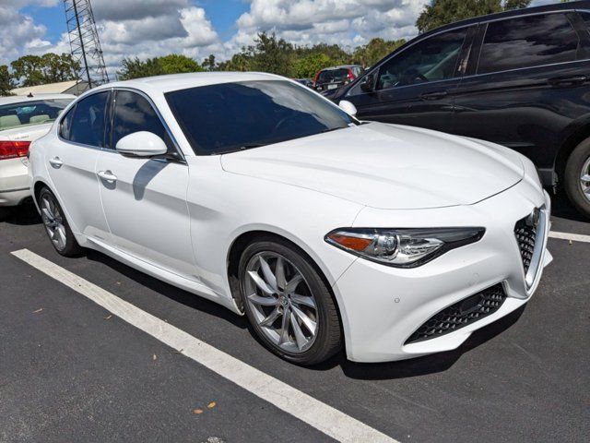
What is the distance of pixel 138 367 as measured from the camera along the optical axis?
3.03m

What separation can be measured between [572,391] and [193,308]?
94.6 inches

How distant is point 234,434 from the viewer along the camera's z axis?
7.89ft

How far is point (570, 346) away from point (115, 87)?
11.7ft

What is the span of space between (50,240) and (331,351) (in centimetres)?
370

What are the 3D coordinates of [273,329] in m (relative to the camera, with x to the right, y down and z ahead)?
(-0.12, 0.62, 2.97)

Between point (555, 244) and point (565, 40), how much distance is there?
1.76 m

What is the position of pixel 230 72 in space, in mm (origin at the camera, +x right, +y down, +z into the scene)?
(-532, -1236, 4316)

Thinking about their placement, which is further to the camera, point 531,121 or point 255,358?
point 531,121

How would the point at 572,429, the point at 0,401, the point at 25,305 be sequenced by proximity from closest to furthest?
the point at 572,429, the point at 0,401, the point at 25,305

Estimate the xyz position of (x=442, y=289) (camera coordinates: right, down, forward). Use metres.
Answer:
(0.66, 0.31, 2.34)

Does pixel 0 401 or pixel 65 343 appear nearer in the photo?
pixel 0 401

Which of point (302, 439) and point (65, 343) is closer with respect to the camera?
point (302, 439)

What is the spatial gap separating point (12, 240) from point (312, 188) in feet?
15.1

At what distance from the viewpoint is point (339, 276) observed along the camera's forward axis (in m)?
2.38

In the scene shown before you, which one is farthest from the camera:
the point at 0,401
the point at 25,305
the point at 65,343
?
the point at 25,305

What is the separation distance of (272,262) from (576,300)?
1.96 meters

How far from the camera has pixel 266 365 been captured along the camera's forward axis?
115 inches

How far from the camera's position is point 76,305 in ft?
13.0

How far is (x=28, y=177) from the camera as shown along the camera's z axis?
17.7 feet

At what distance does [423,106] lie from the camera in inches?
206

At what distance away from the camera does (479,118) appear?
15.9 feet

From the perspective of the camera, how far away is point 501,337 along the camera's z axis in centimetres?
294
